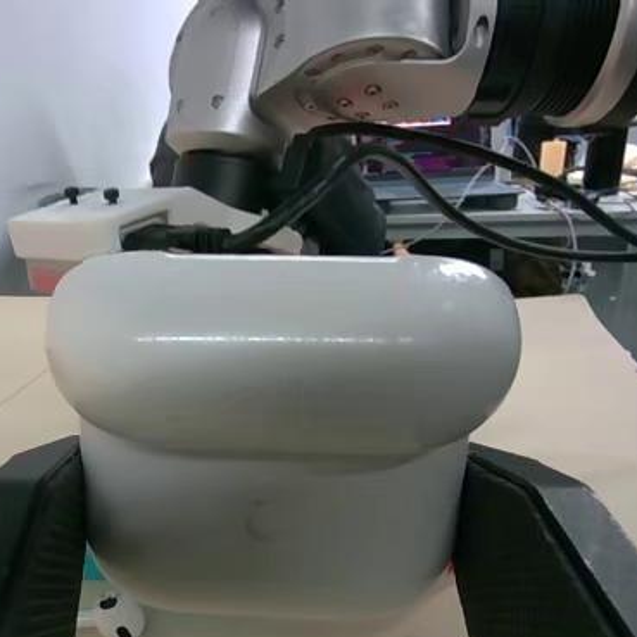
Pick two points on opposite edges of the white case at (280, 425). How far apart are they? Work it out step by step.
Real span ≈ 4.8 cm
Edge pixels: (277, 616), (284, 256)
Span in the image = √((284 − 277)² + (616 − 256)²) = 360 px
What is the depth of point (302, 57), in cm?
24.8
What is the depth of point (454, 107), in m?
0.261
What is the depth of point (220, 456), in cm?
8.2
